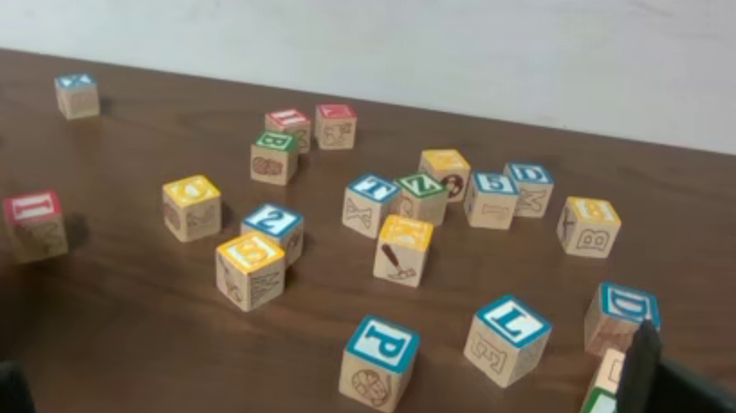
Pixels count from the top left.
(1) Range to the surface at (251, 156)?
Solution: ~45.1 centimetres
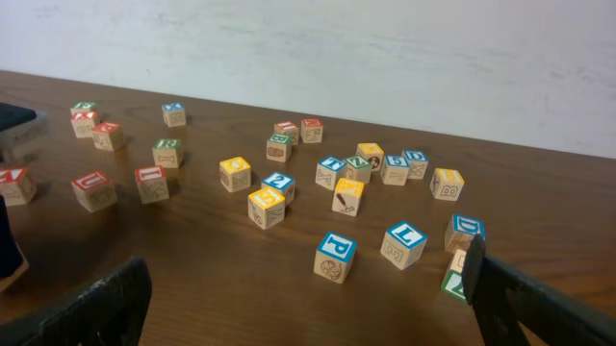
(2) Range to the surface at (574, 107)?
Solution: ~53.6 centimetres
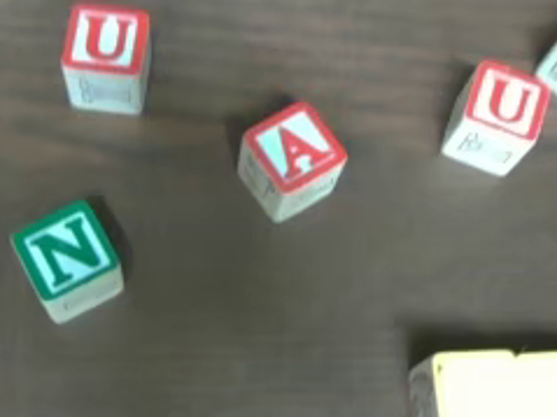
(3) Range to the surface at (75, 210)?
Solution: ~26.3 centimetres
